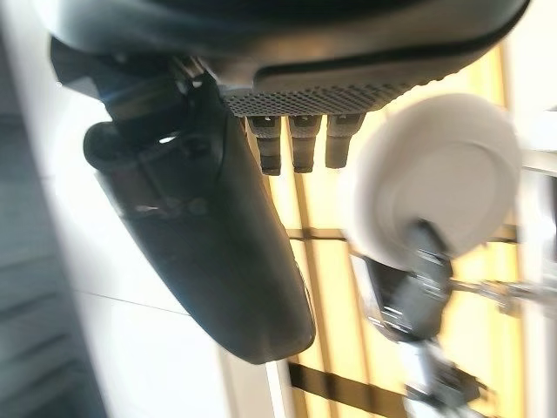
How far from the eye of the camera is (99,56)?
0.147ft

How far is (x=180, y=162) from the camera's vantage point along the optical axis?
53 millimetres

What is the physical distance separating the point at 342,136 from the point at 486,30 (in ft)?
0.282

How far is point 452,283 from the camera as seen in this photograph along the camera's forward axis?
9.96 inches

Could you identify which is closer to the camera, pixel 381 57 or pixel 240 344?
pixel 381 57

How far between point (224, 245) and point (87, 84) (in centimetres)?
4.1

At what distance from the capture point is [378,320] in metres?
0.301

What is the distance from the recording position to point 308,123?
0.379ft

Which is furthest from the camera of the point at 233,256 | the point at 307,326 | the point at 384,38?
the point at 307,326

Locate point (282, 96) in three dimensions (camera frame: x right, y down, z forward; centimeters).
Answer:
(0.1, -3.0, 6.5)

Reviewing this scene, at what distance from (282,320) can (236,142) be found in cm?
5.6

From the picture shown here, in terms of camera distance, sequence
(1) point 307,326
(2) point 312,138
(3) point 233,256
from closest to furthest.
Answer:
(3) point 233,256, (1) point 307,326, (2) point 312,138

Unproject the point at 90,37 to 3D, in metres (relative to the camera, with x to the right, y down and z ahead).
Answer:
(-0.030, -0.029, 0.042)

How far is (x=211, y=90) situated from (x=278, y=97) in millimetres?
19

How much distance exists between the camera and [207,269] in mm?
67

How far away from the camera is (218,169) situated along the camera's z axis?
5.6 cm

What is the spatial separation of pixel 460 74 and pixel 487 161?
0.614m

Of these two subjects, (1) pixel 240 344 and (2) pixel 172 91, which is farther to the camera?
(1) pixel 240 344

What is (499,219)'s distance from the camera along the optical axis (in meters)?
0.263

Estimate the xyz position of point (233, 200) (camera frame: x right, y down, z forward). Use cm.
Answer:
(-1.0, -0.4, 6.0)

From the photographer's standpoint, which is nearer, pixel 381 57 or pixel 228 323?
pixel 381 57

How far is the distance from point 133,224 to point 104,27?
0.036m

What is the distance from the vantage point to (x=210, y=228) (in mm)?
61
